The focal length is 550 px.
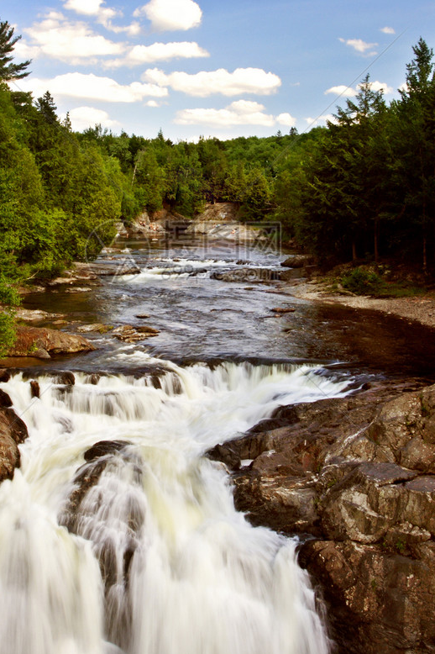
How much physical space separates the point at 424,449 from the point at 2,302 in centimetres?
1084

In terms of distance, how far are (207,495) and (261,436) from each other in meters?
2.05

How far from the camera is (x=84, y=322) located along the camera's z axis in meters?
25.0

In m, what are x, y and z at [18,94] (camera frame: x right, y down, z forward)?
(-24.61, -28.63, 63.02)

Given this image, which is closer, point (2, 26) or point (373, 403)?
point (373, 403)

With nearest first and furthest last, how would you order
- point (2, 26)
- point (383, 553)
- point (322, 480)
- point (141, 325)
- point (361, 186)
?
point (383, 553), point (322, 480), point (141, 325), point (361, 186), point (2, 26)

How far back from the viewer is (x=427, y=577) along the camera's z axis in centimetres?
941

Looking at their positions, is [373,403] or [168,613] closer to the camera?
[168,613]

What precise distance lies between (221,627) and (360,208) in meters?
36.0

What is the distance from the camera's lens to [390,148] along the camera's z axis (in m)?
36.2

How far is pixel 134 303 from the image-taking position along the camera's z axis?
101 feet

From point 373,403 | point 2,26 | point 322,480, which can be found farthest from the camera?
point 2,26

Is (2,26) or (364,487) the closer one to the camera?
(364,487)

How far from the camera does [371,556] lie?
980 centimetres

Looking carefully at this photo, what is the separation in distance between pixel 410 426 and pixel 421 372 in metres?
7.54

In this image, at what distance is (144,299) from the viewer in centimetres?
3243

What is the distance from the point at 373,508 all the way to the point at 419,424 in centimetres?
226

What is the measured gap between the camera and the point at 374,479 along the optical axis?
10.5 metres

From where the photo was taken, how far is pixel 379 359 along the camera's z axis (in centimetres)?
2036

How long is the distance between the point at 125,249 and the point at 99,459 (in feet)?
170

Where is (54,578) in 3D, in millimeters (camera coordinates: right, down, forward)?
(-3011, 4532, 10556)

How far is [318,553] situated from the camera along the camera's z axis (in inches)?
404

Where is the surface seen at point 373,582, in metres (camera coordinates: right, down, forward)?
(2.49, 4.04, 9.66)
